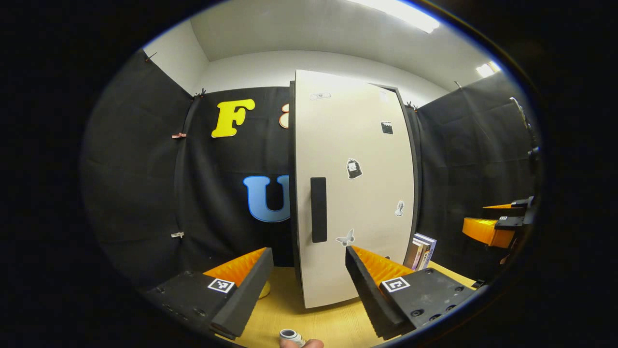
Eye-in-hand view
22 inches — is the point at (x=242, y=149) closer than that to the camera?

no

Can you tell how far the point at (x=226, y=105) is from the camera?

~34.5 inches

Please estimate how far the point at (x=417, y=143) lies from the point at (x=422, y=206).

~22.8 inches

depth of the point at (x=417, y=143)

~39.9 inches

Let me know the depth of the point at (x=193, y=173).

~31.6 inches

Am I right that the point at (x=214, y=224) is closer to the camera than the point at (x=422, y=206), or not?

yes

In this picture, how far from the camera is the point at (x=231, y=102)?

~34.8 inches

